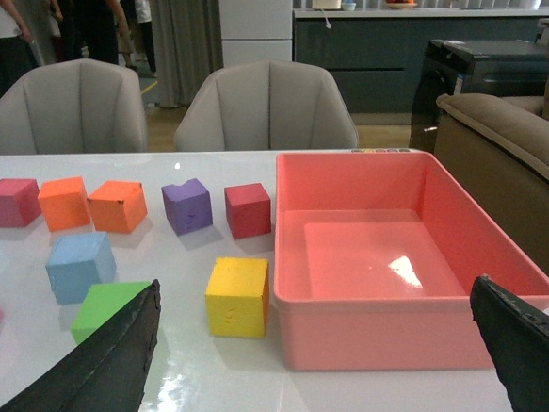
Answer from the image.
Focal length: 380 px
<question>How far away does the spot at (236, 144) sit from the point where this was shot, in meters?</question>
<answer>Around 1.103 meters</answer>
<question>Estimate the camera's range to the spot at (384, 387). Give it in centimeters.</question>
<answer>Around 36.1 centimeters</answer>
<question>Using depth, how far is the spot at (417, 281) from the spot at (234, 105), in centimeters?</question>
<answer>Around 76.3 centimeters</answer>
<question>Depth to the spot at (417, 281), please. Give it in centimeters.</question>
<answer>Around 48.8 centimeters</answer>
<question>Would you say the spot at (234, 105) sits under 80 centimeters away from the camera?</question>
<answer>Nope</answer>
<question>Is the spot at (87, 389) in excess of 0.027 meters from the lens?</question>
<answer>Yep</answer>
